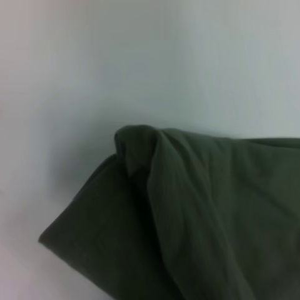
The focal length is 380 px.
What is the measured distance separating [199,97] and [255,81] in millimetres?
74

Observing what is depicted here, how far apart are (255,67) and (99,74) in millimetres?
164

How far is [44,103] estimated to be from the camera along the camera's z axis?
229 mm

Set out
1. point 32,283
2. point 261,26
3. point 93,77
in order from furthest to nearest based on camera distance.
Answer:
point 261,26 → point 93,77 → point 32,283

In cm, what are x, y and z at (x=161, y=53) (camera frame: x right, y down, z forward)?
(0.8, -7.3, 29.0)

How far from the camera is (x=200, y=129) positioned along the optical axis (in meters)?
0.298

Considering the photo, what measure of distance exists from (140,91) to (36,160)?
0.092m

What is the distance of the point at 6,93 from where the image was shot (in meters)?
0.218

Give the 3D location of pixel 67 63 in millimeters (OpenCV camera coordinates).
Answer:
(-52, -55, 244)

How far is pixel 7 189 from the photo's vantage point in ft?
0.685

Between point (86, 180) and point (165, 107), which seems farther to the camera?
point (165, 107)

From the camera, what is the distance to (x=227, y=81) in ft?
1.074

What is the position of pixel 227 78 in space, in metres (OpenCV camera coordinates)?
(0.066, -0.061, 0.328)

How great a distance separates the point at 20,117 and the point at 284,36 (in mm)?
286

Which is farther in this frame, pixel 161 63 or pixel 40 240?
pixel 161 63

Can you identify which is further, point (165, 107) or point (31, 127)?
point (165, 107)

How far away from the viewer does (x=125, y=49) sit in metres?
0.272

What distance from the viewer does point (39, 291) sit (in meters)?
0.208

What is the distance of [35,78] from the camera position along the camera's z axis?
23.0 cm

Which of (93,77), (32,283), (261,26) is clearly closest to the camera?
(32,283)

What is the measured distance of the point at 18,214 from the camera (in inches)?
8.24
